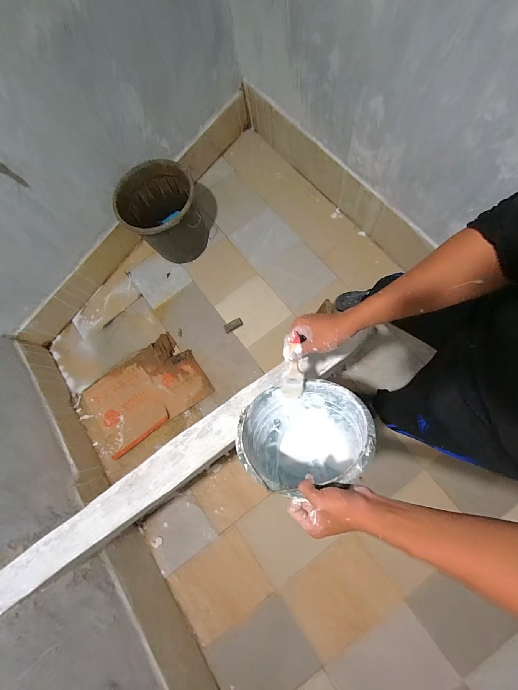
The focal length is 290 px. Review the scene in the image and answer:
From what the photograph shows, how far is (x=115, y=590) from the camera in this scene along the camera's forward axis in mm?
1062

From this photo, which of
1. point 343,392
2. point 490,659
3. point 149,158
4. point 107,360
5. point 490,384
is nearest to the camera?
point 490,384

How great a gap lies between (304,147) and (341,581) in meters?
1.97

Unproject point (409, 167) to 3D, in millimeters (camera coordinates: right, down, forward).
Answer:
(576, -680, 1102)

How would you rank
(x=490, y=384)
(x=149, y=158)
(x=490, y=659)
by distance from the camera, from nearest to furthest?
(x=490, y=384)
(x=490, y=659)
(x=149, y=158)

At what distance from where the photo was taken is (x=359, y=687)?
3.617ft

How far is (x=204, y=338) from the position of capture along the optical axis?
1.51m

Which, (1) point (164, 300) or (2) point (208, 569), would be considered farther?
(1) point (164, 300)

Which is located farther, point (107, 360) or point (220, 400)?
point (107, 360)

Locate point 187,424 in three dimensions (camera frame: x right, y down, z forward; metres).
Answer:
(-0.346, 0.387, 1.393)

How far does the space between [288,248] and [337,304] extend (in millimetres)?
468

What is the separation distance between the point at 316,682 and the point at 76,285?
2182mm

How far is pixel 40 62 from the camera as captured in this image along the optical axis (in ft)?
3.11

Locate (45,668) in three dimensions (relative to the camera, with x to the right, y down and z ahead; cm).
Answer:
(-57.8, 87.4, 77.7)

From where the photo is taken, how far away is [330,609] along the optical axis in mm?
1181

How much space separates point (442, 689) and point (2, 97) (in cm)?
257.9

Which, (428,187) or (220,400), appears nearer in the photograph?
(428,187)

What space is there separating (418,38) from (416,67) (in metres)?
0.08

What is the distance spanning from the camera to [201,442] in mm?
766

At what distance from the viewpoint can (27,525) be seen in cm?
95.0

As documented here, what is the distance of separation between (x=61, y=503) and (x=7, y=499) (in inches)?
7.63

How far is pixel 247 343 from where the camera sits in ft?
4.77

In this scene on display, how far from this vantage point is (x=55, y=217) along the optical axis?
130.4cm
